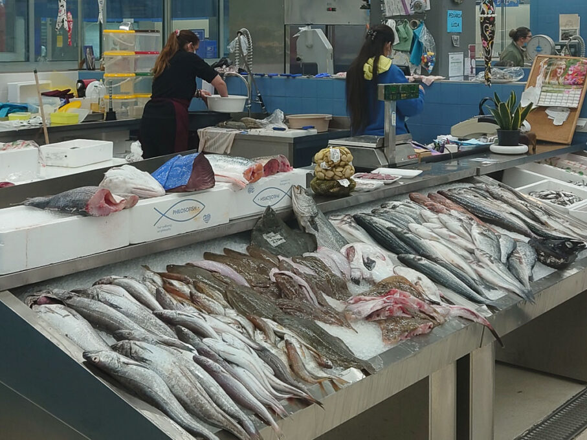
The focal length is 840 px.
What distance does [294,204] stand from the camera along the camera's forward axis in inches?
135

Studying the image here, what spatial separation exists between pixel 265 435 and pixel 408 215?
187cm

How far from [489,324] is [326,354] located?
813 mm

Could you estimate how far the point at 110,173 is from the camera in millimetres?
2861

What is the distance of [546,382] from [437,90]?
2892 mm

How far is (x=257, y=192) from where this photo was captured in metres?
3.30

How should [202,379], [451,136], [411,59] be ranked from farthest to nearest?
1. [411,59]
2. [451,136]
3. [202,379]

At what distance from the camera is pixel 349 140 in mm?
4773

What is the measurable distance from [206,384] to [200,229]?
0.96 meters

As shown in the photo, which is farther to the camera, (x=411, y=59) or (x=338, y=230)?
(x=411, y=59)

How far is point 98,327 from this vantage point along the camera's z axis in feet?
7.83

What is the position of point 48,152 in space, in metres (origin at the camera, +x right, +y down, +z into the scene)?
(-1.39, -0.38, 4.79)

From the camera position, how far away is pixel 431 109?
659cm

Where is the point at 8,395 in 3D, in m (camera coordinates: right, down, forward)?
(-0.81, 0.49, 2.39)

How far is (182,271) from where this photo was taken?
2865 mm

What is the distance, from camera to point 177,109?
6866 mm

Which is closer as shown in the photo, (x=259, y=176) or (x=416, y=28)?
(x=259, y=176)

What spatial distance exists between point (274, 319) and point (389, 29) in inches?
131

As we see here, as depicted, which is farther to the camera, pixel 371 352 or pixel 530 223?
pixel 530 223

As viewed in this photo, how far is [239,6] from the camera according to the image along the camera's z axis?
9.24 m

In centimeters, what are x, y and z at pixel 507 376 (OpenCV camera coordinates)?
(113, 83, 443)

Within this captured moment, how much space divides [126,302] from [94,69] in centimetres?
706

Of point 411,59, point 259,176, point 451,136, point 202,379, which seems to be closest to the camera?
point 202,379
